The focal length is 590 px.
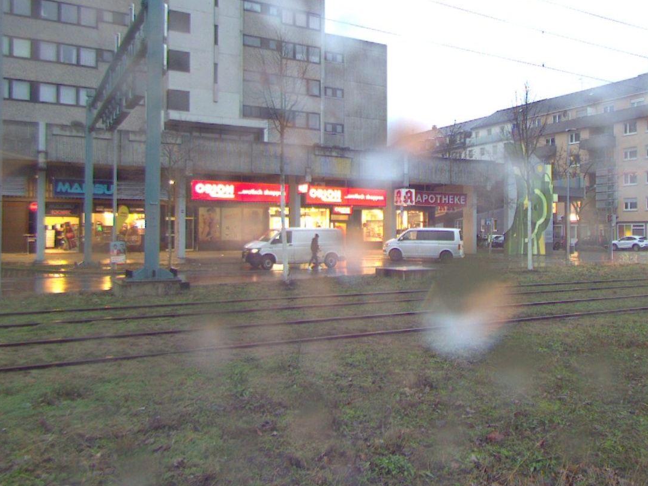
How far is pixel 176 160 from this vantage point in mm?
32872

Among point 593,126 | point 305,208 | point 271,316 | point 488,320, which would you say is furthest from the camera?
point 593,126

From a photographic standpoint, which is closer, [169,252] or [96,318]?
[96,318]

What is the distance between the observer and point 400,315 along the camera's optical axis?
9.25 meters

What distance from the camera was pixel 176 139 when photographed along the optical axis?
108 feet

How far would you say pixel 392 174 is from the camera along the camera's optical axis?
3908 cm

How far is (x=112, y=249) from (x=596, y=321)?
72.3ft

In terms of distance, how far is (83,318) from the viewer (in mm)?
9359

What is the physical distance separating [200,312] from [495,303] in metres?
5.11

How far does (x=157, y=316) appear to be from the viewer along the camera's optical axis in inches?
372

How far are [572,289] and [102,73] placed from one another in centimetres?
1726

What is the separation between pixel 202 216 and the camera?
1606 inches

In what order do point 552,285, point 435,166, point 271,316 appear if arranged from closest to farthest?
point 271,316 < point 552,285 < point 435,166

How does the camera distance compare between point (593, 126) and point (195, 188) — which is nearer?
point (195, 188)

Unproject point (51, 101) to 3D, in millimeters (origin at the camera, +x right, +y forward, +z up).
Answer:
(-18705, 41972, 9436)

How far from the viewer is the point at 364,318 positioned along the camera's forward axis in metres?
8.84

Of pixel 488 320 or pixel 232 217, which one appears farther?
pixel 232 217

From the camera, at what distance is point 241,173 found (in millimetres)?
41953

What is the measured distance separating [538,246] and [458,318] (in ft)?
130

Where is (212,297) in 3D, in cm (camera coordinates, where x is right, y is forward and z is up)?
(-213, 1174, -101)

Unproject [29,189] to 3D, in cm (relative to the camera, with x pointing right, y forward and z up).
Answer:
(-1728, 3626, 308)

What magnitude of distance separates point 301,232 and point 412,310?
65.8ft

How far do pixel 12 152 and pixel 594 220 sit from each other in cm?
6301
